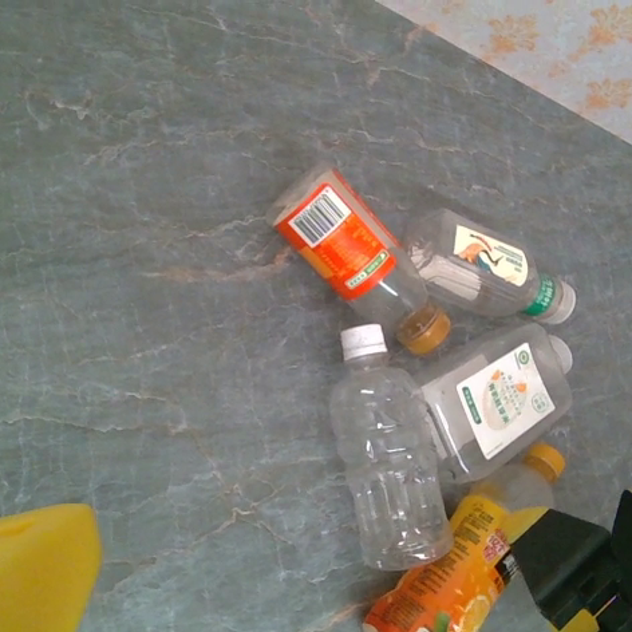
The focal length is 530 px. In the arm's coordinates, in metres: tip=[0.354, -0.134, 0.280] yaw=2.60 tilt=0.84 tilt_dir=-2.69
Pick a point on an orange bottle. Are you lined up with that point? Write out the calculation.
Orange bottle: at (454, 589)
Where the gripper would land, going straight down: (131, 468)
Gap right in the image: about 0.198 m
Gap up in the image: about -0.083 m
Image right, in the arm's axes = (cos(yaw), sin(yaw)) = (cos(2.60), sin(2.60)) = (-0.857, 0.516)
Image up, in the arm's axes = (-sin(yaw), cos(yaw)) = (-0.516, -0.857)
Move = gap right * image right + gap up * image up = 0.198 * (-0.857, 0.516) + (-0.083) * (-0.516, -0.857) = (-0.127, 0.173) m
New position = tip + move = (0.354, -0.134) + (-0.127, 0.173) = (0.227, 0.039) m
Length of the move = sqrt((-0.127)^2 + 0.173^2) = 0.215 m
Lined up (within 0.02 m)? 0.215 >= 0.02, so no
